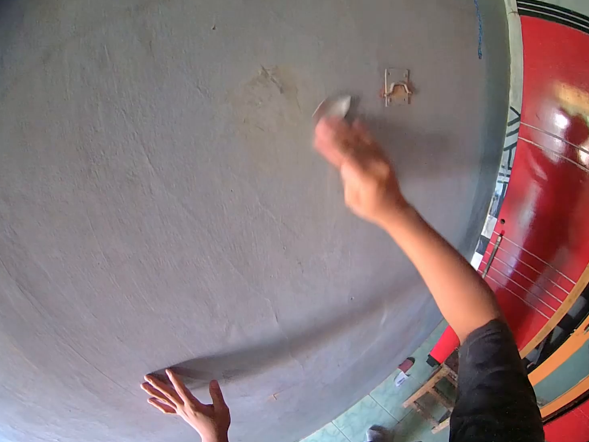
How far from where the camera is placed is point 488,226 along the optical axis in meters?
1.089

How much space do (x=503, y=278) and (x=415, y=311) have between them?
0.422 metres

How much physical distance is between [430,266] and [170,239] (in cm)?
32.9

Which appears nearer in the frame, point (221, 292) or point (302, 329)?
point (221, 292)

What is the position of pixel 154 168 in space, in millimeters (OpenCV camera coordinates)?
(-131, -48, 201)

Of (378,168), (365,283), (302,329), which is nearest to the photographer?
(378,168)

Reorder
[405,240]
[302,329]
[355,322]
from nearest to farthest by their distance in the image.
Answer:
[405,240] → [302,329] → [355,322]

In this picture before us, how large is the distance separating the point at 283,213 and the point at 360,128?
0.153 m

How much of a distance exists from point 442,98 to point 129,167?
55.2 centimetres

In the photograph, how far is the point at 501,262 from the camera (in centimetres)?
71.8

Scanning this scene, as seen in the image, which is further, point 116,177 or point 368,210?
point 368,210

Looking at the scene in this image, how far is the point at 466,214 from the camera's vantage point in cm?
78.7

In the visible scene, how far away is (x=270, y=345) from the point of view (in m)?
0.419

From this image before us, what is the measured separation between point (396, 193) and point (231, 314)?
11.25 inches

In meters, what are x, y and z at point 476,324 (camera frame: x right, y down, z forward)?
(0.254, 0.146, 0.255)

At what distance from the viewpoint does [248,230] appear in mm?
293

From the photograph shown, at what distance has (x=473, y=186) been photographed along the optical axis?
71.6 centimetres

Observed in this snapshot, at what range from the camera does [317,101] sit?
0.263 m

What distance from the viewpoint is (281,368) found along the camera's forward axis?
483 mm

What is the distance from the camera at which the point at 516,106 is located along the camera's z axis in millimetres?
690

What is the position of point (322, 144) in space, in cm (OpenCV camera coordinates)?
(3.3, -9.0, 28.2)

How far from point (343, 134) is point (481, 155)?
0.719 m

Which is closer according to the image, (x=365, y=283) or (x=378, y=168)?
(x=378, y=168)
